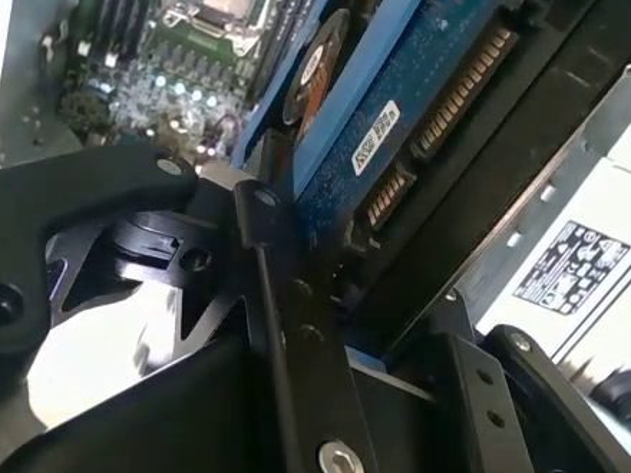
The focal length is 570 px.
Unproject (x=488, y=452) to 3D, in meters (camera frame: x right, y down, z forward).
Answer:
(0.024, 0.030, 0.081)

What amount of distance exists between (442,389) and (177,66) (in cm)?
40.0

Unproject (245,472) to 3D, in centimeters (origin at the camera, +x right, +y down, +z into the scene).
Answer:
(-0.8, 2.8, 6.9)

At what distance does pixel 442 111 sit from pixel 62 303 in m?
0.07

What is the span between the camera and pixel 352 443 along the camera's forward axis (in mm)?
71

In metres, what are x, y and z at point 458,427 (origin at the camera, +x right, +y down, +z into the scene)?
(0.021, 0.029, 0.086)

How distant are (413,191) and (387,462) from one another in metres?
0.04

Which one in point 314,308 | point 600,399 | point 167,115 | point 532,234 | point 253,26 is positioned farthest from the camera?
point 600,399

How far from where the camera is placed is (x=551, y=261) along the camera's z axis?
0.37 meters

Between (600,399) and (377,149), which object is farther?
(600,399)

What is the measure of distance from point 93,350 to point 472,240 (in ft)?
1.97

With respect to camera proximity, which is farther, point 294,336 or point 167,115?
point 167,115

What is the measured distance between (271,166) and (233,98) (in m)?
0.32

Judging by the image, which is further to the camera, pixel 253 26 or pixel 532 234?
pixel 253 26

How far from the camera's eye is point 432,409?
0.314 ft

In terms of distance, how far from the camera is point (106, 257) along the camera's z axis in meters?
0.10

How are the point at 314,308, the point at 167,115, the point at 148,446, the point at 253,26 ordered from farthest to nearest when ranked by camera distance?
the point at 167,115 > the point at 253,26 > the point at 314,308 > the point at 148,446

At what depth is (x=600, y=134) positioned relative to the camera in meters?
0.34

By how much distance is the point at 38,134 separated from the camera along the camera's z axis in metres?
0.39

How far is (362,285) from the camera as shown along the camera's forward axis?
0.356ft

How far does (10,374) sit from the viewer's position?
0.213 feet

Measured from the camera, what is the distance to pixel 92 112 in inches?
18.03

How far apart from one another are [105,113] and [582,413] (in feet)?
1.44
